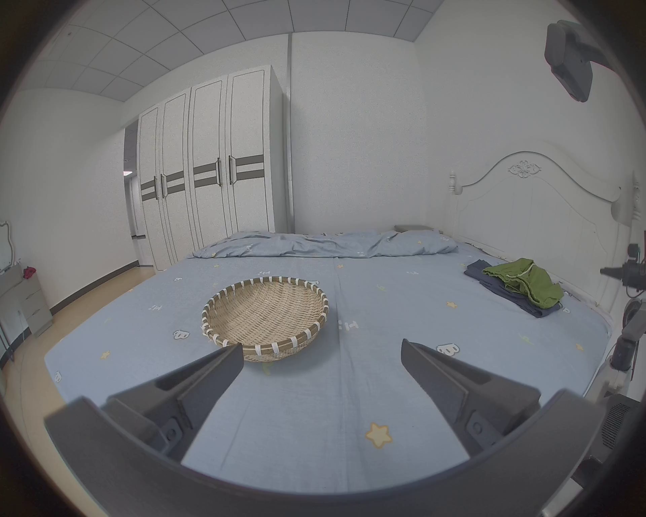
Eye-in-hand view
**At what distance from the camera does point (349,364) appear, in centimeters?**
around 29.3 cm

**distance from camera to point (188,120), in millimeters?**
around 1059 mm

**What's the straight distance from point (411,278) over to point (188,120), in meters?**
around 2.081 m

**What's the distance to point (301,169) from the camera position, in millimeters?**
around 1725 mm

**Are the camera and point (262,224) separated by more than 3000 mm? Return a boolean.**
false

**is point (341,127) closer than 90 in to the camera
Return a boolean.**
true

